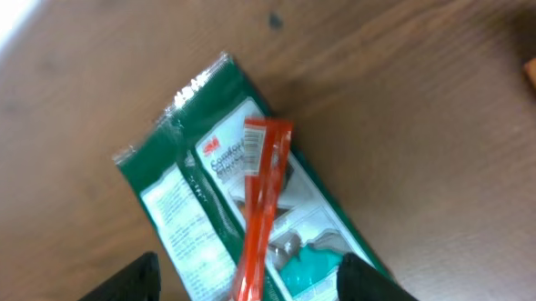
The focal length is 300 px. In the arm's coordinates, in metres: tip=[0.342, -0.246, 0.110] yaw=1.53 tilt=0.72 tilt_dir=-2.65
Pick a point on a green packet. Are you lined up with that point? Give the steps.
Green packet: pixel (181, 167)
Where the gripper would land if lowered vertically: (312, 239)
Error right in the image ≈ -0.105 m
Error up in the image ≈ 0.053 m
Image right, in the arm's axes = (cos(yaw), sin(yaw)) = (cos(1.53), sin(1.53)) = (0.041, 0.999)
Image up, in the arm's axes = (-sin(yaw), cos(yaw)) = (-0.999, 0.041)
Move = error right * image right + error up * image up = -0.105 * (0.041, 0.999) + 0.053 * (-0.999, 0.041) = (-0.057, -0.103) m
Target = tip + move = (0.342, -0.246) + (-0.057, -0.103) = (0.285, -0.349) m
Length of the move = sqrt((-0.057)^2 + (-0.103)^2) = 0.118 m
Lined up (within 0.02 m)? 0.118 >= 0.02, so no
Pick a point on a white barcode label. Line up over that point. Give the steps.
White barcode label: pixel (254, 139)
Where the gripper would land if lowered vertically: (312, 239)
Error right in the image ≈ -0.039 m
Error up in the image ≈ 0.068 m
Image right, in the arm's axes = (cos(yaw), sin(yaw)) = (cos(1.53), sin(1.53)) = (0.041, 0.999)
Image up, in the arm's axes = (-sin(yaw), cos(yaw)) = (-0.999, 0.041)
Move = error right * image right + error up * image up = -0.039 * (0.041, 0.999) + 0.068 * (-0.999, 0.041) = (-0.070, -0.036) m
Target = tip + move = (0.342, -0.246) + (-0.070, -0.036) = (0.272, -0.282) m
Length of the move = sqrt((-0.070)^2 + (-0.036)^2) = 0.079 m
Lined up before the move (within 0.02 m)? 0.079 >= 0.02, so no
